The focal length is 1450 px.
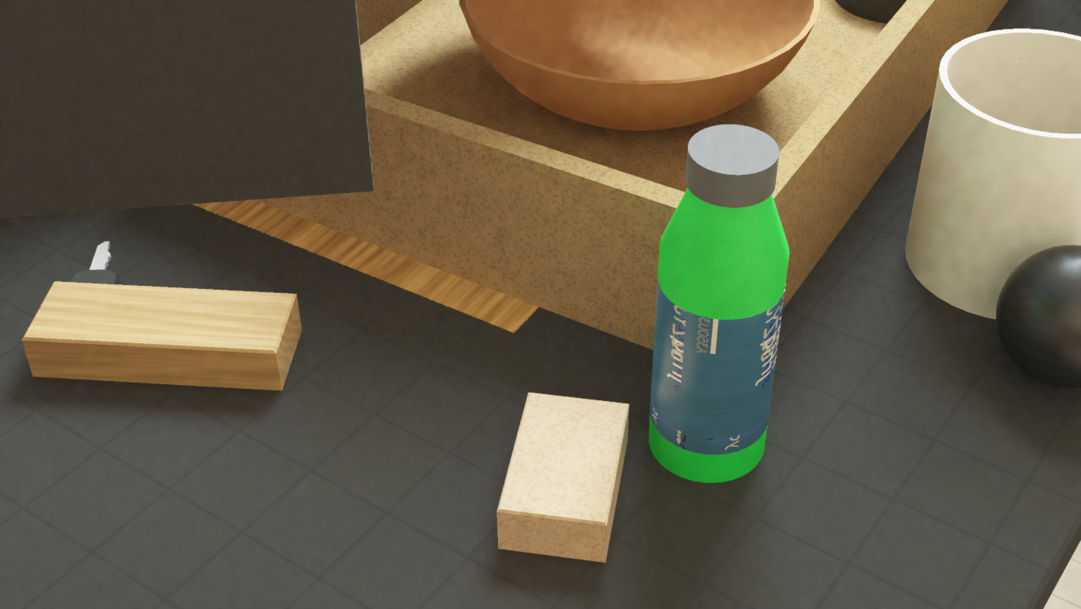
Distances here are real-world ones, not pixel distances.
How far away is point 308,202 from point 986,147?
0.299m

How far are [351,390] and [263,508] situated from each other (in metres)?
0.069

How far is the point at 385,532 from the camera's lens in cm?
53.0

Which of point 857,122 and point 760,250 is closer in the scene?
point 760,250

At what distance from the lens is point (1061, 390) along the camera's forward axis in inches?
23.06

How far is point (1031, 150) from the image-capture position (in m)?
0.566

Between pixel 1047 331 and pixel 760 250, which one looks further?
pixel 1047 331

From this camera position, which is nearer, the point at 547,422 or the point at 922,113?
the point at 547,422

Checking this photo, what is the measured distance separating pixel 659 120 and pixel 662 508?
220mm

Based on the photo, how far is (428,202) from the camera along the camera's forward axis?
2.060 ft

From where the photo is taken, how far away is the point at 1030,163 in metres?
0.570

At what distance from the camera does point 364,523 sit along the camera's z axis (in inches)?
21.01

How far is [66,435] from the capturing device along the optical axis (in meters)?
0.570

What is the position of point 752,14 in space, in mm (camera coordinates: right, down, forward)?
(112, -154, 771)

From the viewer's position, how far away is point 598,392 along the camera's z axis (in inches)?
23.11

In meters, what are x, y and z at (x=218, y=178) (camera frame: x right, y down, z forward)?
(-0.101, -0.039, 0.454)

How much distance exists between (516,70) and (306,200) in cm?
11.5
